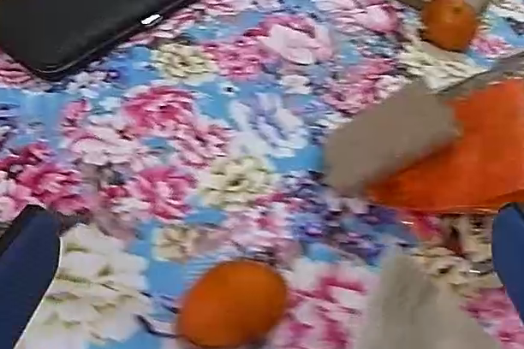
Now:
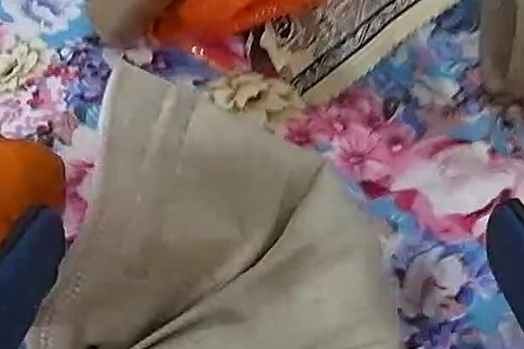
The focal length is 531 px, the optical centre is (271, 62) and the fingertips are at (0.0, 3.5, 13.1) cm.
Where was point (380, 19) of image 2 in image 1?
out of view
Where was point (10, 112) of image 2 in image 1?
[239, 225]
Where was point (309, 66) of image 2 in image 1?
[490, 257]
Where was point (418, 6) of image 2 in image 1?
out of view
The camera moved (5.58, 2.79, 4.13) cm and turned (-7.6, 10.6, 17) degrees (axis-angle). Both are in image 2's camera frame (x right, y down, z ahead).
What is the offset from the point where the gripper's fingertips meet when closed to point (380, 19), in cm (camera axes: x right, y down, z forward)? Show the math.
Same point in image 1: out of view, so can't triangulate
Depth by eye ≈ 16.4 cm
Right of the camera = (x − centre x) × depth ÷ focal length = (380 − 271) × 16.4 ÷ 531 = 3.4 cm
Down from the camera = (y − centre y) × depth ÷ focal length = (19 − 62) × 16.4 ÷ 531 = -1.3 cm
Offset = (right, down, depth) − fingertips = (3.4, -1.3, 16.4) − (0.0, 3.5, 13.1) = (3.4, -4.8, 3.3) cm
Is that point where the fingertips would close? no
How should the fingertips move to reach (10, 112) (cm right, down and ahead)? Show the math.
Same point in image 1: (239, 225)
Lens distortion: too large to triangulate
Depth by eye ≈ 17.0 cm
Right of the camera ≈ -9.2 cm
Down from the camera ≈ 1.8 cm
Offset = (right, down, depth) − fingertips = (-9.2, 1.8, 17.0) − (0.0, 3.5, 13.1) = (-9.2, -1.7, 3.9) cm
Is that point where the fingertips would close? no
